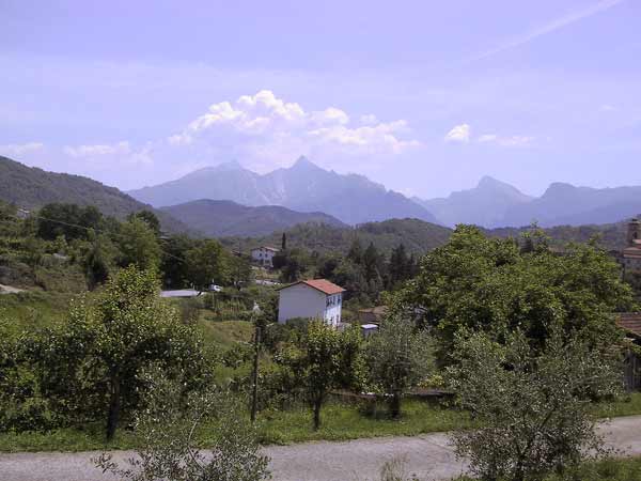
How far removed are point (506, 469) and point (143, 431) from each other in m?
4.01

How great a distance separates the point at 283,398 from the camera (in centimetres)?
1287

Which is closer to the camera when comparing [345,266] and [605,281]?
[605,281]

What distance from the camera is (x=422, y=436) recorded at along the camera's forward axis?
37.4ft

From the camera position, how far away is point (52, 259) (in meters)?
43.7

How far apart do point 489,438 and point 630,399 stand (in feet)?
41.4

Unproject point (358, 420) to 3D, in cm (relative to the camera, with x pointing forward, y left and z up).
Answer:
(1238, -86, -408)

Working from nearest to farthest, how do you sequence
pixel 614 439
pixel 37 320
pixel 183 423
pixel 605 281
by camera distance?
1. pixel 183 423
2. pixel 614 439
3. pixel 37 320
4. pixel 605 281

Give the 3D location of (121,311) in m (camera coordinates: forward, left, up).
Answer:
(9.52, 3.47, -1.24)

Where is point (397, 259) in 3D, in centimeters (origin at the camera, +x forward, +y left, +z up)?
(7262, -1029, -248)

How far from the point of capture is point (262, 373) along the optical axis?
13.5 metres

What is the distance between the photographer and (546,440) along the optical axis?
19.6 ft

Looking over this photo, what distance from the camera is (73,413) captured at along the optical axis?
32.4ft

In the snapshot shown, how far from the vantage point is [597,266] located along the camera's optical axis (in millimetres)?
16969

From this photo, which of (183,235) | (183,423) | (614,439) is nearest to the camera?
(183,423)

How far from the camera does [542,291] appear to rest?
1567cm

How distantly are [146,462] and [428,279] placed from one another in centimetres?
1560

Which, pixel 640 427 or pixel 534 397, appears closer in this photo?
pixel 534 397

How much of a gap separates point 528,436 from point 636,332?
1538 centimetres

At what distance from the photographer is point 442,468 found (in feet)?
30.8

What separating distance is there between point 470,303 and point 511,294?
45.7 inches

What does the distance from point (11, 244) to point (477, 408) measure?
47.8 m
